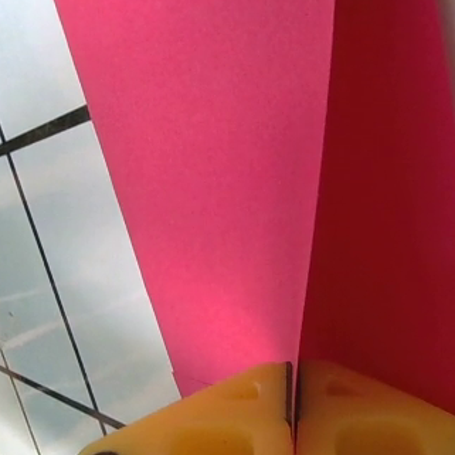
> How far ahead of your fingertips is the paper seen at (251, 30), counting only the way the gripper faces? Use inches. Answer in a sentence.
For the fingertips to be even with the paper seen at (251, 30), the arm must advance 0.9 in.
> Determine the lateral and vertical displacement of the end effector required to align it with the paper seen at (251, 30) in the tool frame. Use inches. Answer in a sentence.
Aligning the claw with the paper seen at (251, 30) in the end effector's frame takes 0.3 in left and 2.2 in up.
